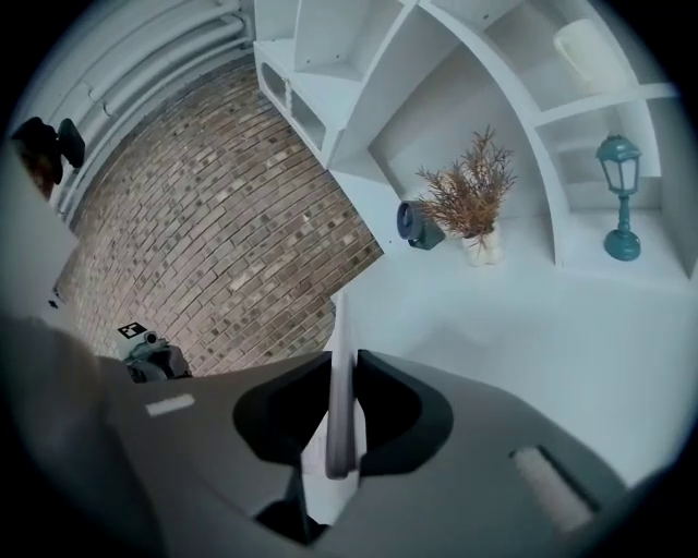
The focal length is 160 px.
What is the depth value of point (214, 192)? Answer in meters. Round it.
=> 0.66 meters
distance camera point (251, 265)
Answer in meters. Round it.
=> 0.78 meters
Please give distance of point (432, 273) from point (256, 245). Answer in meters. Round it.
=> 0.80 meters
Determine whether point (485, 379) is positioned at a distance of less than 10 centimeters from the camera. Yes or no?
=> No
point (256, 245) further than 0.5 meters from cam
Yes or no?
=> Yes
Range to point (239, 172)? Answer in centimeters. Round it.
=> 69 centimeters
